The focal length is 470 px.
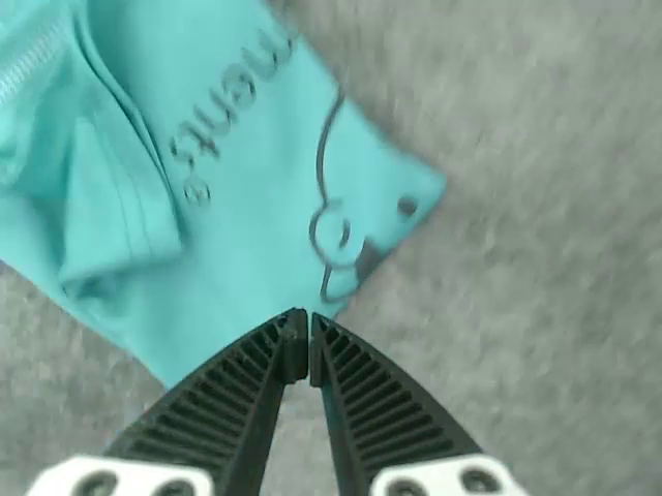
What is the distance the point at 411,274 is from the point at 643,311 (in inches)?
4.52

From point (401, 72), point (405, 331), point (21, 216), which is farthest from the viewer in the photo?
point (405, 331)

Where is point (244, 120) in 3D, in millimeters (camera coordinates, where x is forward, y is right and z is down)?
(180, -37, -50)

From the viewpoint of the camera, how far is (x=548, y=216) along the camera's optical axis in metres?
0.213

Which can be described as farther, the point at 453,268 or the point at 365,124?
the point at 453,268

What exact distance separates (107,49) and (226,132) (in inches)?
1.96

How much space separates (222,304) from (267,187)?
0.053m

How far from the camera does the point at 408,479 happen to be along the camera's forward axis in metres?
0.073

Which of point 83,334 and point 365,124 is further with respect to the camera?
point 83,334

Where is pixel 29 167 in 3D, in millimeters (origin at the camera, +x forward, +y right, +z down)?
(172, -114, -30)

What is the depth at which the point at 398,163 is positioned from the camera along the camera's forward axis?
186mm

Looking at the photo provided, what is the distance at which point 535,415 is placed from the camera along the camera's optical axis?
234 millimetres

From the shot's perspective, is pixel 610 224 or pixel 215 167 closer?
pixel 215 167

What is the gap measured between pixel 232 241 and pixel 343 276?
4.8 centimetres

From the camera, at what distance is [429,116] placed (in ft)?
0.666

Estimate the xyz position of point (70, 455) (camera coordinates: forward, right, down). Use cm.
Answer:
(23.0, -13.3, 10.2)

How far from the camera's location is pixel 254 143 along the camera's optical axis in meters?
0.182

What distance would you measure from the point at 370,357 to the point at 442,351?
122 millimetres

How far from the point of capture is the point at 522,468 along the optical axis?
24.1 centimetres

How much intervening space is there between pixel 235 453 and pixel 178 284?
12.5 centimetres

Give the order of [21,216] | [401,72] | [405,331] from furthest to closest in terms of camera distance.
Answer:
[405,331]
[401,72]
[21,216]

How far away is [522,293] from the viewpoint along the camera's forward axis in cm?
22.1

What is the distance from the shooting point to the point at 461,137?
20.5 cm
